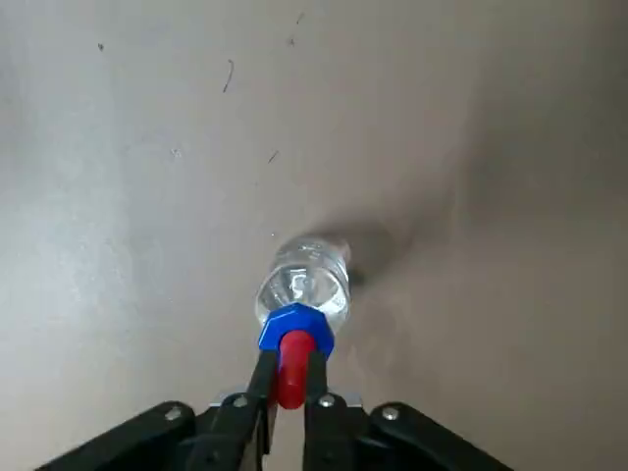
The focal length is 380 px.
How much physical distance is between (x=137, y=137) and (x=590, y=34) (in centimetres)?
30.0

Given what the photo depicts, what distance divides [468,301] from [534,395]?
10.3 cm

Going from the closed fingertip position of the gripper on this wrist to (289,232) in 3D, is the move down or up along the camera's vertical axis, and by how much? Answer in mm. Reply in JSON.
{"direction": "up", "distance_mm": 58}

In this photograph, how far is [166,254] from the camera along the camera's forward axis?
0.928 feet

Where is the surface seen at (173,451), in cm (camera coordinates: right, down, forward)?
(-3.6, 5.4, 9.5)

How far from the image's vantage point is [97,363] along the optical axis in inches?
12.19

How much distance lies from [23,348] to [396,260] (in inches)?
12.16

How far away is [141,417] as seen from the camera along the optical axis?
0.103 m

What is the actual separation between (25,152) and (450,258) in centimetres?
31.3

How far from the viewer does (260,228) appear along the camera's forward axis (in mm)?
275

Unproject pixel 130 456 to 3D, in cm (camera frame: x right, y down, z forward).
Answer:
(-4.3, 5.2, 8.9)

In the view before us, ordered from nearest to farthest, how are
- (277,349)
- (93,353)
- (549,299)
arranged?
(277,349) < (549,299) < (93,353)

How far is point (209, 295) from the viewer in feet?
0.953

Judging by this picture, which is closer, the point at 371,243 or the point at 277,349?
the point at 277,349

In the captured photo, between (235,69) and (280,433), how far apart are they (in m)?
0.288

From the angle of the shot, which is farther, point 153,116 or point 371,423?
point 153,116

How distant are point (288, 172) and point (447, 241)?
0.407 feet

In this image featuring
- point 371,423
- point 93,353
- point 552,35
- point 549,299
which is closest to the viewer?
point 371,423

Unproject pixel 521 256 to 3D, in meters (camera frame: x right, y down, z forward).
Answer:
(0.150, 0.014, 0.275)

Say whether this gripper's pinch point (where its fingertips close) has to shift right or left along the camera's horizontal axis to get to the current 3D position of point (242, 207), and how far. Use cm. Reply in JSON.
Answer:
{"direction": "left", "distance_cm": 4.3}

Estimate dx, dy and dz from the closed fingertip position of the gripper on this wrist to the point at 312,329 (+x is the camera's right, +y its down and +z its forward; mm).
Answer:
(7, -11, 24)

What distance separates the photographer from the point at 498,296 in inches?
11.16

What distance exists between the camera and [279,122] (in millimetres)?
255

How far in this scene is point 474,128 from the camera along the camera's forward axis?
0.828 ft

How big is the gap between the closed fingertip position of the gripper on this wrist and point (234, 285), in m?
0.143

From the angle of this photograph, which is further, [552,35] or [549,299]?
[549,299]

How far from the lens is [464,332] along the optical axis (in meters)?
0.292
